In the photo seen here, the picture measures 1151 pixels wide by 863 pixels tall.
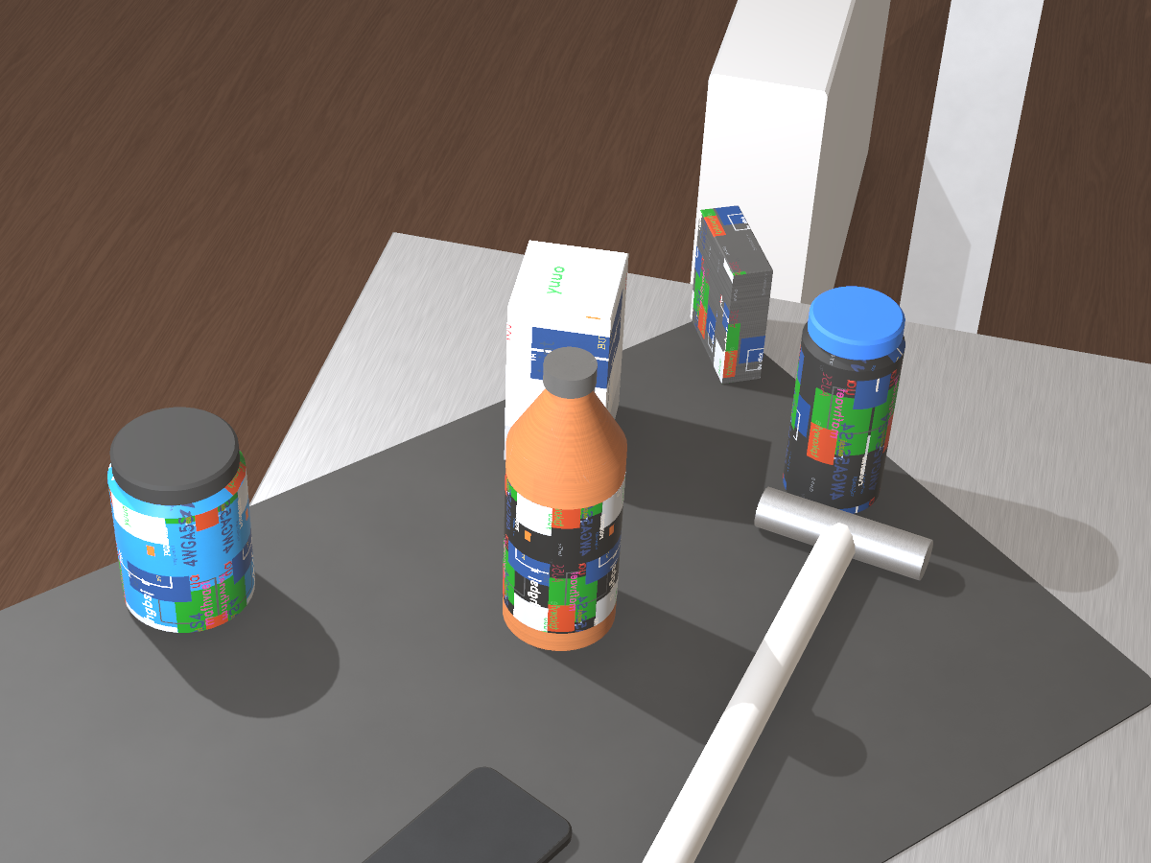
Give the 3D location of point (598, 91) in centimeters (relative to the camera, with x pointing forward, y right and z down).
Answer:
(344.0, 3.7, -53.4)

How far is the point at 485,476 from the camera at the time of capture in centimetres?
143.4

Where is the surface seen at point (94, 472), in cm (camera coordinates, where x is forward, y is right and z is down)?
(272.4, -59.9, 5.1)

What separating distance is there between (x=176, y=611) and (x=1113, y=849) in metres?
0.556

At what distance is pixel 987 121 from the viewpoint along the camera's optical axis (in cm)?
243.6

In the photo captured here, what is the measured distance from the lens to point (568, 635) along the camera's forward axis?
1.309 meters

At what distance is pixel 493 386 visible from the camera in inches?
59.29

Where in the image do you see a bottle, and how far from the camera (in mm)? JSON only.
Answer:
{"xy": [563, 510], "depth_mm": 1242}

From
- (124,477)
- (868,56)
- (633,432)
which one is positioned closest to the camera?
(124,477)

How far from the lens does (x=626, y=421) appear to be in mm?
1481

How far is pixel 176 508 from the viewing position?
1.248 metres

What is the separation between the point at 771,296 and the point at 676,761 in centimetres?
123.0

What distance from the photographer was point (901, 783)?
124.9 centimetres

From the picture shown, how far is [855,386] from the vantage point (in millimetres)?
1339

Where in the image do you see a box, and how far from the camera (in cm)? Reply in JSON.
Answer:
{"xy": [731, 293], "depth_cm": 146.3}

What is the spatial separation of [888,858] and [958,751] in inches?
3.67

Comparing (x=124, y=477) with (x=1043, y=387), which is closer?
(x=124, y=477)

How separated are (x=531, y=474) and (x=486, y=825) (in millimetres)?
196

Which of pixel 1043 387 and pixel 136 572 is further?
pixel 1043 387
